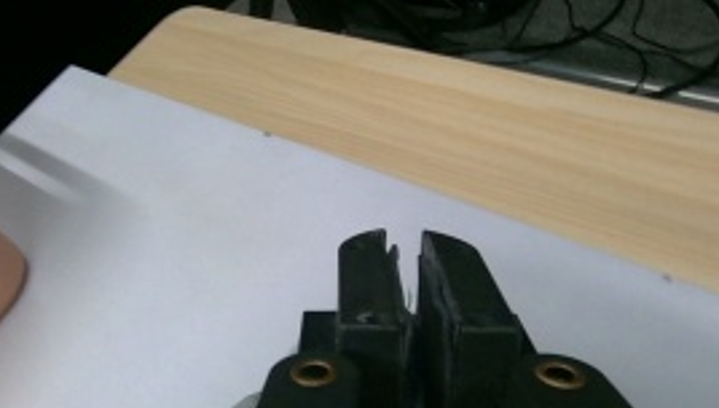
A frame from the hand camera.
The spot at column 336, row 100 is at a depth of 34.6 cm.
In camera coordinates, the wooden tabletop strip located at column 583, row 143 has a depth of 27.5 cm.
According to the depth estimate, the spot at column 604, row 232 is 24.5 cm from the camera.
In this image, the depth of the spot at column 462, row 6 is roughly 133.5 cm.
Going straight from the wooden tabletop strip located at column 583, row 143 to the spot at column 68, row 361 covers 25.9 cm.
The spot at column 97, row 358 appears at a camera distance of 25.6 cm.
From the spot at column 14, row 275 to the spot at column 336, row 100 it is 19.8 cm.
